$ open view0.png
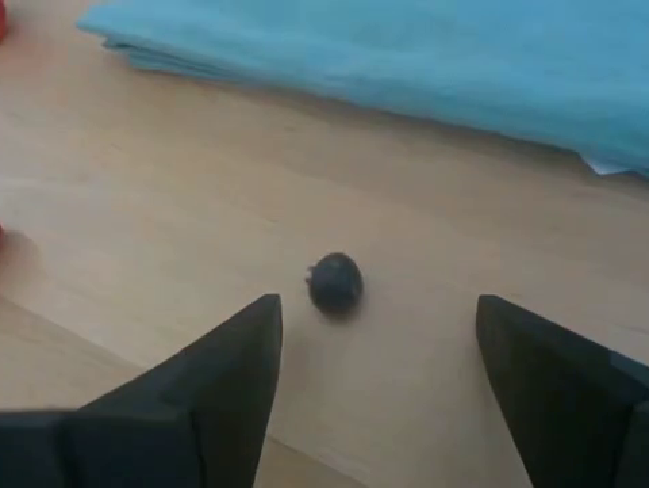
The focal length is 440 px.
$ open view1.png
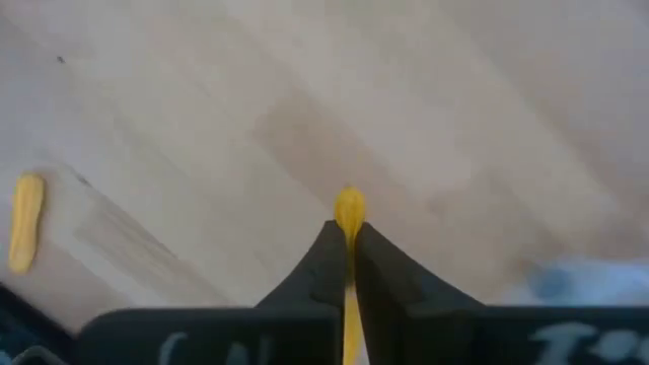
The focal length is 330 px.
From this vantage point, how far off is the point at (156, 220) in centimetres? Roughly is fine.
Close to 21 centimetres.
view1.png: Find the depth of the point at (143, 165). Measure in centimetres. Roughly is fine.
Around 20 centimetres.
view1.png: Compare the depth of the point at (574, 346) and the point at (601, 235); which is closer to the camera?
The point at (574, 346) is in front.
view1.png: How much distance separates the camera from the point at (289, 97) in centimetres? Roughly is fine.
Depth: 20 centimetres.
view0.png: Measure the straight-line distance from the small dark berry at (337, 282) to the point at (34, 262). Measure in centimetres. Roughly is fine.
Around 10 centimetres.
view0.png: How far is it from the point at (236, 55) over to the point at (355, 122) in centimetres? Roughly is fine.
Roughly 4 centimetres in a straight line.
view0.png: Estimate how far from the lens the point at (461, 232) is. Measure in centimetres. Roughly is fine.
12 centimetres or so.
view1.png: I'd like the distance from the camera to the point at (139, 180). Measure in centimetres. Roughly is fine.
Around 21 centimetres.
